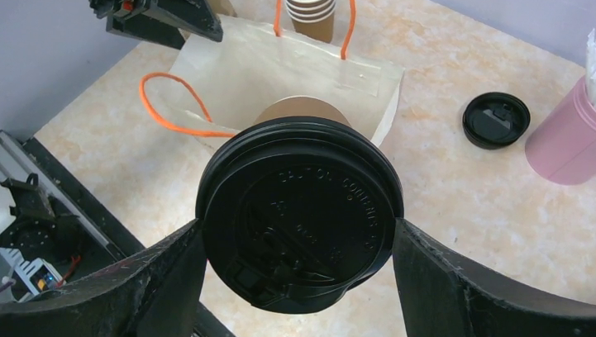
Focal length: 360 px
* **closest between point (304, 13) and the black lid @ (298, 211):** The black lid @ (298, 211)
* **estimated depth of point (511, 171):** 544 millimetres
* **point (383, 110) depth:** 360 millimetres
